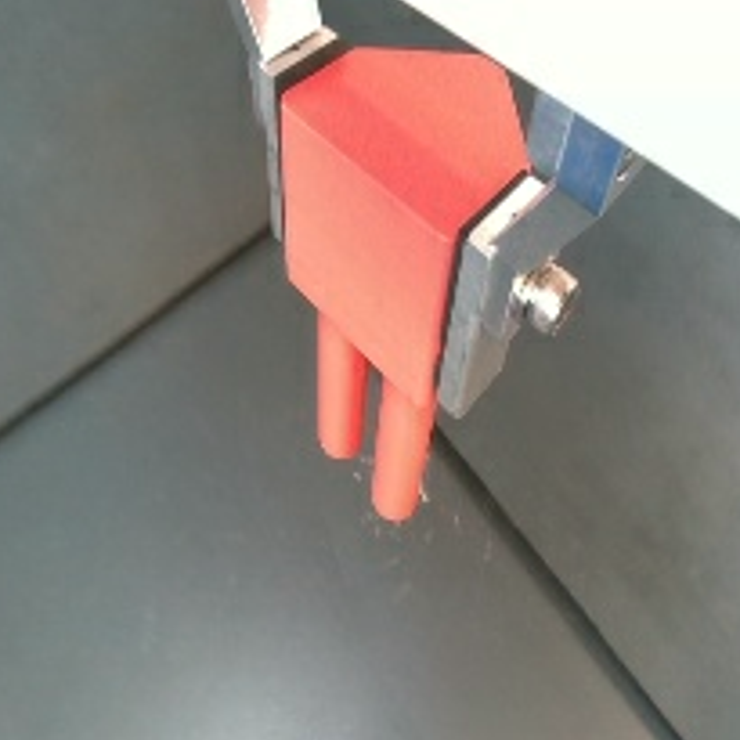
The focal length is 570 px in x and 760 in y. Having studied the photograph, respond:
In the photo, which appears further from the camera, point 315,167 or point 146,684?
point 146,684

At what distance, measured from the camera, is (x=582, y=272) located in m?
0.288

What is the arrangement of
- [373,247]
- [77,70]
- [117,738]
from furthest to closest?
[77,70] → [117,738] → [373,247]

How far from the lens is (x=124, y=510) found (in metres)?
0.315

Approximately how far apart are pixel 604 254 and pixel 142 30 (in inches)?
11.29

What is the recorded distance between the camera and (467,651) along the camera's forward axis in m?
0.284

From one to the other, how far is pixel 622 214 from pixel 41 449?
0.338m

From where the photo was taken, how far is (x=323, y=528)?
0.311 meters

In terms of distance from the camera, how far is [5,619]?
0.287 meters

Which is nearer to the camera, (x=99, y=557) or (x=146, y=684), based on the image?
(x=146, y=684)

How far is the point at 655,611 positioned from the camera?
265 millimetres

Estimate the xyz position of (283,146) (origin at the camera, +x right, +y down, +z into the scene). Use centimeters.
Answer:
(-2.1, -4.1, 13.8)

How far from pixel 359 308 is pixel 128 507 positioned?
0.763 feet

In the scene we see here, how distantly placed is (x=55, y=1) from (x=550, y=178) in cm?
33.6

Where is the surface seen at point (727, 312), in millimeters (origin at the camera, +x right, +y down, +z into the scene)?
(156, -19, 254)

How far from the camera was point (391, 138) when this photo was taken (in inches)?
5.05

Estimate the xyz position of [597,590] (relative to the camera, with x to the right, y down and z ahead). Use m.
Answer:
(0.111, 0.081, 0.278)

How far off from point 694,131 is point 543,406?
23.6 cm

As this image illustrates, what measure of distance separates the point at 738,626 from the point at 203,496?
26.7 centimetres

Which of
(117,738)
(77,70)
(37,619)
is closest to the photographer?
(117,738)

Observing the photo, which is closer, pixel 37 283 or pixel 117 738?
pixel 117 738

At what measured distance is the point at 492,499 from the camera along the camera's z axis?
320mm

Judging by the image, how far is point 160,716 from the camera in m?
0.268
